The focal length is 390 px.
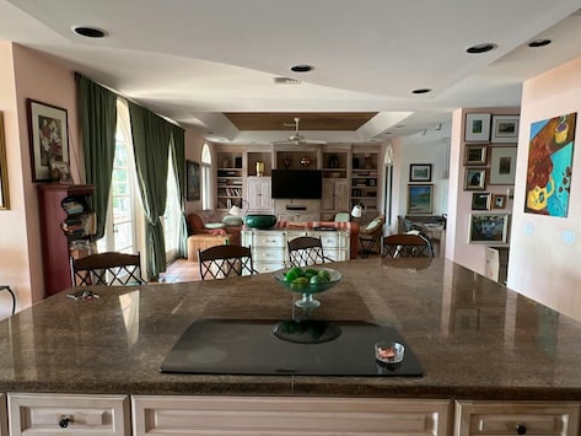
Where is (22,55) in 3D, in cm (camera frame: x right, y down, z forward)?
(-205, -124, 301)

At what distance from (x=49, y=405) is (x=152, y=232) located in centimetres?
483

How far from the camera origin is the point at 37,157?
3.15m

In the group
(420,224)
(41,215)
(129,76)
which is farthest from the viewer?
(420,224)

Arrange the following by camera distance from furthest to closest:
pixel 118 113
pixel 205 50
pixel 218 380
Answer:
1. pixel 118 113
2. pixel 205 50
3. pixel 218 380

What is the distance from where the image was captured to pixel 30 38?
2.83 meters

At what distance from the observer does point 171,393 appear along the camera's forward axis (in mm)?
1118

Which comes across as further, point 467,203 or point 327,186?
point 327,186

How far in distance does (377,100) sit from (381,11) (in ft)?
10.2

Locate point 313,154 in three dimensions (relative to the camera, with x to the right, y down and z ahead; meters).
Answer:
(0.62, -1.66, 10.22)

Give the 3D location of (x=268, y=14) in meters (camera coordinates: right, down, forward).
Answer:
(-0.11, -0.98, 1.91)

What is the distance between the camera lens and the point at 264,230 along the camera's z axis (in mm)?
5224

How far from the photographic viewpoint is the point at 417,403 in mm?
1114

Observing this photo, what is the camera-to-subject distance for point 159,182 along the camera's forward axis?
5858 mm

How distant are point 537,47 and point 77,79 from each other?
396cm

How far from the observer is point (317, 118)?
7419mm

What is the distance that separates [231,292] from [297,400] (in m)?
0.95

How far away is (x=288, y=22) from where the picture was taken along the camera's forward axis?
2.01m

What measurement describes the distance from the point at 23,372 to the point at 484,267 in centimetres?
558

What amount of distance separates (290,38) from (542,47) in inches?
83.0

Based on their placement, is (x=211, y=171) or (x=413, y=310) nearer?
(x=413, y=310)

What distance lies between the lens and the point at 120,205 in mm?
5096

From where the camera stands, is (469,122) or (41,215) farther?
(469,122)
